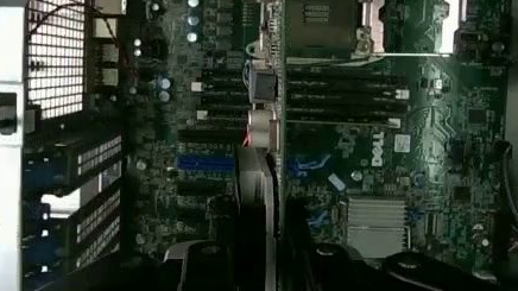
The depth of the silver heatsink @ (x=374, y=217) is 346 mm.
The width across the silver heatsink @ (x=374, y=217) works out to 43 mm.
